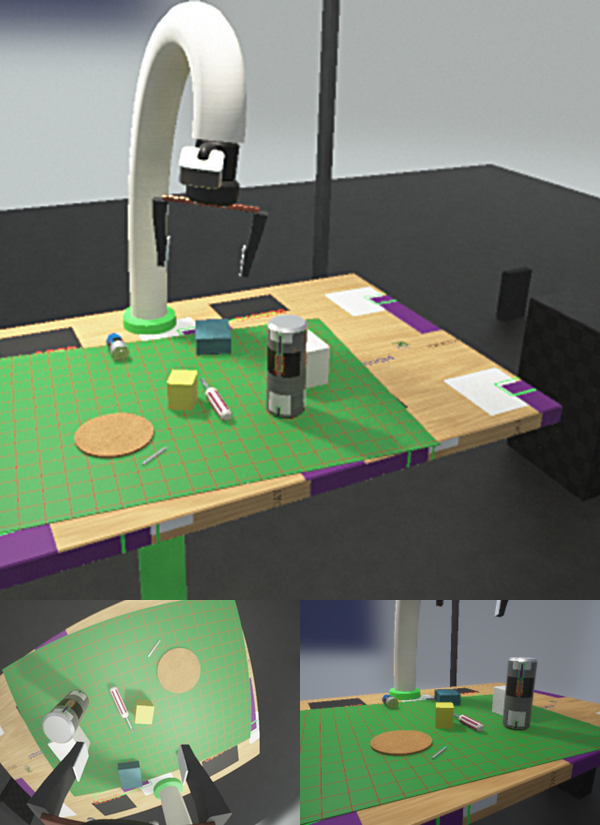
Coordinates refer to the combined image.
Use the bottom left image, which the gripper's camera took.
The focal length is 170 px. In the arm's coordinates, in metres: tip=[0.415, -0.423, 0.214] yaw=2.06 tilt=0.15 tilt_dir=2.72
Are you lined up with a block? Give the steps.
Block: at (143, 711)
Spot straight below the gripper: (125, 693)
Gap right in the image: about 0.032 m
Gap up in the image: about -0.027 m
Image right, in the arm's axes = (cos(yaw), sin(yaw)) = (cos(2.06), sin(2.06)) = (-0.470, 0.883)
Image up, in the arm's axes = (-sin(yaw), cos(yaw)) = (-0.883, -0.470)
Move = gap right * image right + gap up * image up = 0.032 * (-0.470, 0.883) + (-0.027) * (-0.883, -0.470) = (0.009, 0.041) m
New position = tip + move = (0.415, -0.423) + (0.009, 0.041) = (0.424, -0.382) m
Length of the move = sqrt(0.009^2 + 0.041^2) = 0.042 m
Lined up (within 0.02 m)? 0.042 >= 0.02, so no
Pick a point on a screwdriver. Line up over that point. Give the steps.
Screwdriver: at (120, 704)
Spot straight below the gripper: (125, 693)
Gap right in the image: about -0.013 m
Gap up in the image: about -0.019 m
Image right, in the arm's axes = (cos(yaw), sin(yaw)) = (cos(2.06), sin(2.06)) = (-0.470, 0.883)
Image up, in the arm's axes = (-sin(yaw), cos(yaw)) = (-0.883, -0.470)
Move = gap right * image right + gap up * image up = -0.013 * (-0.470, 0.883) + (-0.019) * (-0.883, -0.470) = (0.023, -0.003) m
New position = tip + move = (0.415, -0.423) + (0.023, -0.003) = (0.438, -0.426) m
Length of the move = sqrt(0.023^2 + (-0.003)^2) = 0.023 m
Already lined up (within 0.02 m)? 0.023 >= 0.02, so no
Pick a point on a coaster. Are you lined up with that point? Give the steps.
Coaster: at (178, 670)
Spot straight below the gripper: (125, 693)
Gap right in the image: about 0.111 m
Gap up in the image: about 0.049 m
Image right, in the arm's axes = (cos(yaw), sin(yaw)) = (cos(2.06), sin(2.06)) = (-0.470, 0.883)
Image up, in the arm's axes = (-sin(yaw), cos(yaw)) = (-0.883, -0.470)
Move = gap right * image right + gap up * image up = 0.111 * (-0.470, 0.883) + 0.049 * (-0.883, -0.470) = (-0.095, 0.075) m
New position = tip + move = (0.415, -0.423) + (-0.095, 0.075) = (0.320, -0.348) m
Length of the move = sqrt((-0.095)^2 + 0.075^2) = 0.121 m
Lined up (within 0.02 m)? 0.121 >= 0.02, so no
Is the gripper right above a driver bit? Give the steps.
Driver bit: at (154, 648)
Spot straight below the gripper: (125, 693)
Gap right in the image: about 0.057 m
Gap up in the image: about 0.093 m
Image right, in the arm's axes = (cos(yaw), sin(yaw)) = (cos(2.06), sin(2.06)) = (-0.470, 0.883)
Image up, in the arm's axes = (-sin(yaw), cos(yaw)) = (-0.883, -0.470)
Move = gap right * image right + gap up * image up = 0.057 * (-0.470, 0.883) + 0.093 * (-0.883, -0.470) = (-0.109, 0.007) m
New position = tip + move = (0.415, -0.423) + (-0.109, 0.007) = (0.306, -0.416) m
Length of the move = sqrt((-0.109)^2 + 0.007^2) = 0.109 m
Lined up (within 0.02 m)? 0.109 >= 0.02, so no
